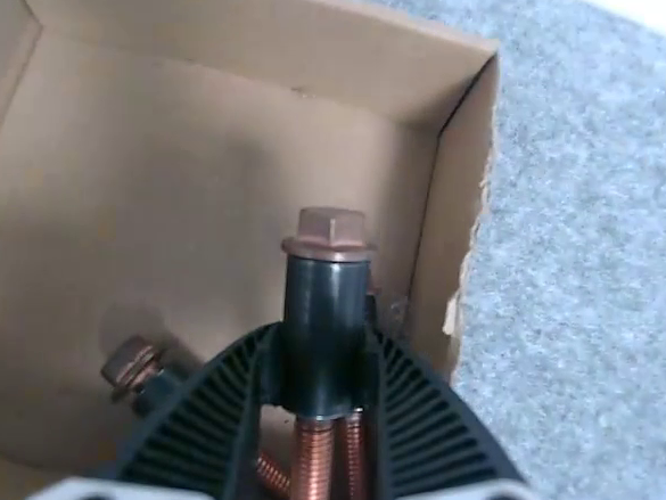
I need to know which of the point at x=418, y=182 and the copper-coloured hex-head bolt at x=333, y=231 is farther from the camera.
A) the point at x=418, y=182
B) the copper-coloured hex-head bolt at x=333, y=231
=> A
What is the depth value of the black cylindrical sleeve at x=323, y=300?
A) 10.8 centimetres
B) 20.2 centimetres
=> A
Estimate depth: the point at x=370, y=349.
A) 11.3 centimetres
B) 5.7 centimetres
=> A
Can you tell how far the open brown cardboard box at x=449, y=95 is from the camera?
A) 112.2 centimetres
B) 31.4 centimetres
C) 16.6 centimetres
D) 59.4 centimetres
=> C
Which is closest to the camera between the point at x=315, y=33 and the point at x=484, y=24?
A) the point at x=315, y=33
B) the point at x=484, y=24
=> A
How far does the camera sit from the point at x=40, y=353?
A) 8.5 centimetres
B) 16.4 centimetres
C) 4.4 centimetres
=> B
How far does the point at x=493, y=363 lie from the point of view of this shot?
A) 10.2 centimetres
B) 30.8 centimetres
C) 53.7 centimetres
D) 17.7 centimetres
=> D
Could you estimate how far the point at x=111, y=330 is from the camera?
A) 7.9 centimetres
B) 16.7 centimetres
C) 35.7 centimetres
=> B
